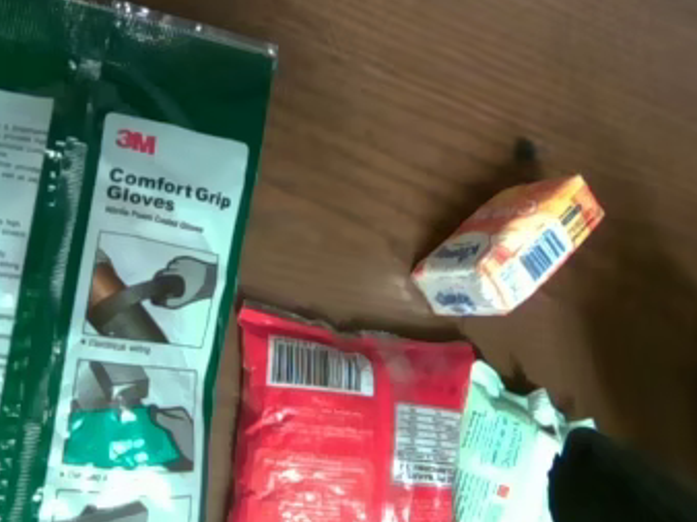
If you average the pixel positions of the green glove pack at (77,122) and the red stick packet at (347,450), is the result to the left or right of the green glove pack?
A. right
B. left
A. right
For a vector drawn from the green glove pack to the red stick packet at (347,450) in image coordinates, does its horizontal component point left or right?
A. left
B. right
B. right
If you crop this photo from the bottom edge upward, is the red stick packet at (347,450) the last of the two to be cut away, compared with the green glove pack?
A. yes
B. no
B. no
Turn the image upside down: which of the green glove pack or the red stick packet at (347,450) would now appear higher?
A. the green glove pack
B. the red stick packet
B. the red stick packet
